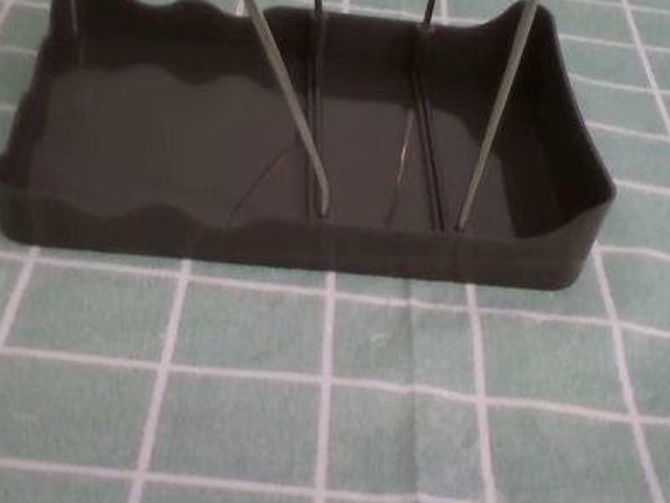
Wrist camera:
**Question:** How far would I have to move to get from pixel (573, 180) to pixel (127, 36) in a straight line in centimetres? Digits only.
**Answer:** 19.3

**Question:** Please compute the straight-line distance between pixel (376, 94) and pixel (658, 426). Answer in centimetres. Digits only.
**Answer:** 19.4

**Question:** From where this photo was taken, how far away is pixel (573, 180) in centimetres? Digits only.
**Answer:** 38.6

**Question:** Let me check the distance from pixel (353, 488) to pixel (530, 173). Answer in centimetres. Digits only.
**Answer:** 17.1

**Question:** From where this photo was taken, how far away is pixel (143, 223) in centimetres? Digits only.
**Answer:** 33.7

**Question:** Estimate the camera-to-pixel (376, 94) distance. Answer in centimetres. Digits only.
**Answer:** 44.7

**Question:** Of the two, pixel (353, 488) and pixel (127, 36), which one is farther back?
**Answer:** pixel (127, 36)

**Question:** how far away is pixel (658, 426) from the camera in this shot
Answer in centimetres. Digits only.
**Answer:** 32.2

